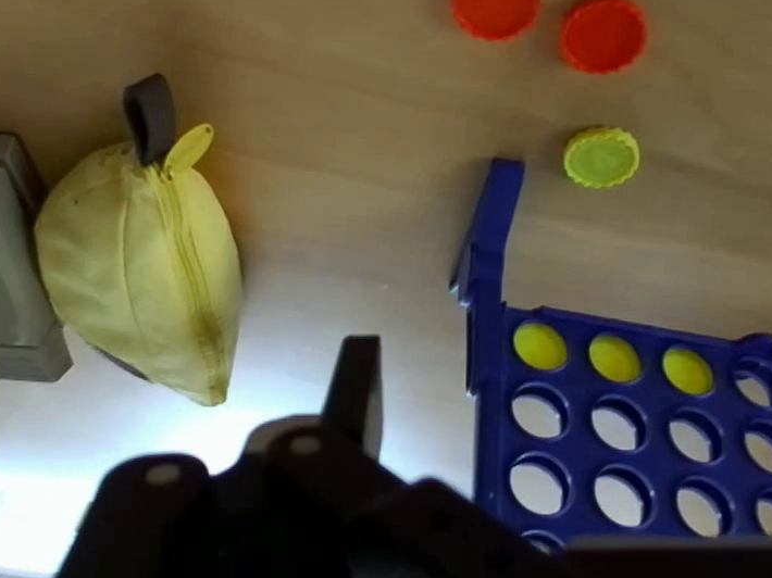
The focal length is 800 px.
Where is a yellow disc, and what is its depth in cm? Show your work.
Location: (601, 150)
Endpoints: (563, 157), (638, 157)
Size in the image = 638 − 563 = 75 px
True size ≈ 3.2 cm
Depth = focal length × true size / size in the image = 800 × 3.2 / 75 = 34.1 cm
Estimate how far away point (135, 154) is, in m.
0.321
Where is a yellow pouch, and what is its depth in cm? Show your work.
Location: (133, 234)
Endpoints: (41, 269), (229, 230)
Size in the image = √((229 − 41)² + (269 − 230)²) = 192 px
True size ≈ 8.8 cm
Depth = focal length × true size / size in the image = 800 × 8.8 / 192 = 36.7 cm
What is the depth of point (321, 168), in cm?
36.9
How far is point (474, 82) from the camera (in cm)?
32.3
